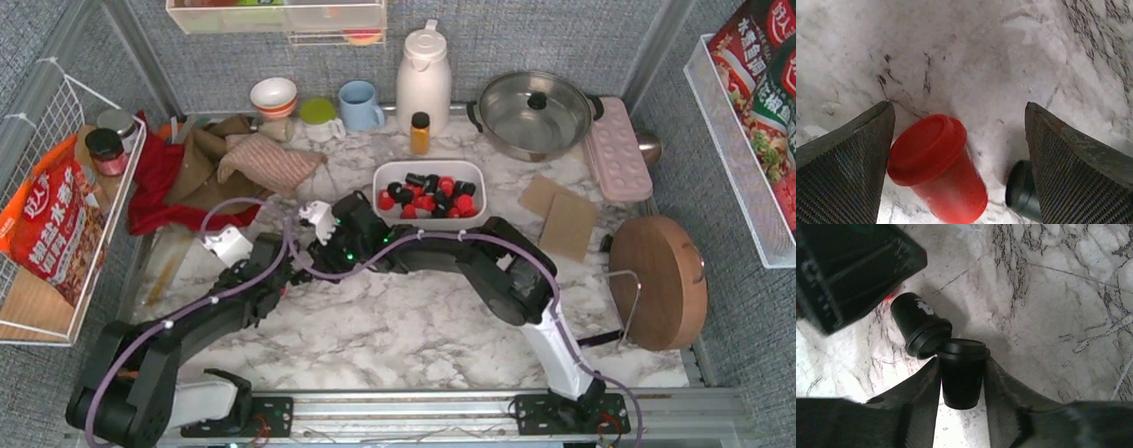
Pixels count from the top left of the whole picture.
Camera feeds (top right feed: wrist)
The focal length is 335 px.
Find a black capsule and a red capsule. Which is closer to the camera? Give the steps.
Black capsule: at (1021, 190), depth ≈ 14.8 cm
Red capsule: at (939, 169), depth ≈ 12.5 cm
Compare the depths: 12.5 < 14.8
Answer: red capsule
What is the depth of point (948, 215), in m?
0.137
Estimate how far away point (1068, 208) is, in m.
0.090
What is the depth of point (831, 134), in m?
0.102
